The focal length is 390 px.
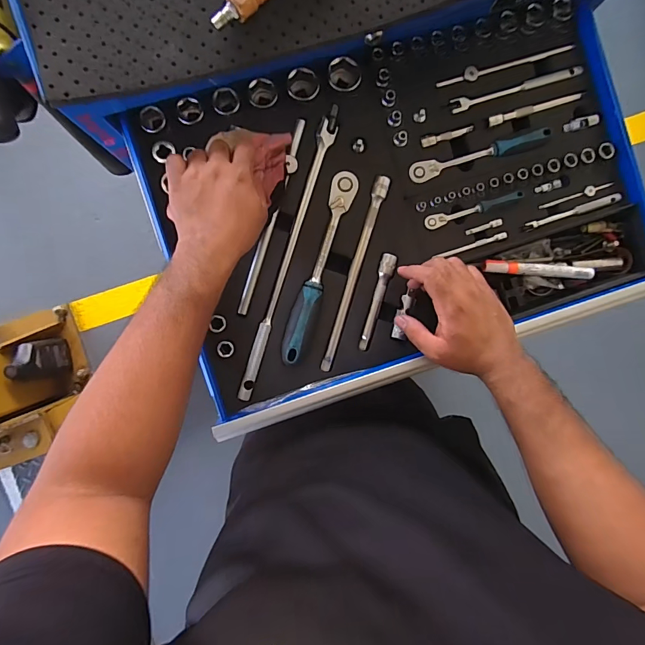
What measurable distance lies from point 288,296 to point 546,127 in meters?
0.392

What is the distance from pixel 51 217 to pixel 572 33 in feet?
5.447

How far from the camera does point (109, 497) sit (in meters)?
0.286

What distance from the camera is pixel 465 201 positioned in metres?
0.479

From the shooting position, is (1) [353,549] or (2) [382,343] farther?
(2) [382,343]

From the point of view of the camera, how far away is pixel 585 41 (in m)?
0.475

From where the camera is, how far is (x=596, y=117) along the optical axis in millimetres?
485

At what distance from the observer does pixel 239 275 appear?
0.464 meters

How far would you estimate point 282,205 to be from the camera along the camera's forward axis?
0.469 m

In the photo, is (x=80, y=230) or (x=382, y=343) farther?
(x=80, y=230)

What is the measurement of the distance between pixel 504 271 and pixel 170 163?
0.417 metres

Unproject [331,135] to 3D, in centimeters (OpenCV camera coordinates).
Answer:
(1.1, -23.4, 46.8)

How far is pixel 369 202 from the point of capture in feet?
1.563

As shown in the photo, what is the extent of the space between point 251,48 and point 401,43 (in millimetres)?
198

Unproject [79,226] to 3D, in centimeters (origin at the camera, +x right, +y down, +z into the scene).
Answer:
(-93.0, -37.4, 147.3)

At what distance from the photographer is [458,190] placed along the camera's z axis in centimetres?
47.7

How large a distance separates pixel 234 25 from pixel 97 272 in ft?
4.636

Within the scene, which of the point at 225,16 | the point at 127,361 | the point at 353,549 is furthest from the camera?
the point at 225,16

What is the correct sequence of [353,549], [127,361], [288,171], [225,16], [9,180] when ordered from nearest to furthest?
[353,549]
[127,361]
[225,16]
[288,171]
[9,180]

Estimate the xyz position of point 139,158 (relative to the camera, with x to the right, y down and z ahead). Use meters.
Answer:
(-0.212, -0.192, 0.440)

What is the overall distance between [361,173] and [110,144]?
31.1 centimetres

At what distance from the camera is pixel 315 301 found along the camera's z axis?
18.57 inches

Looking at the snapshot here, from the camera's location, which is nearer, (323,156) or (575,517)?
(575,517)
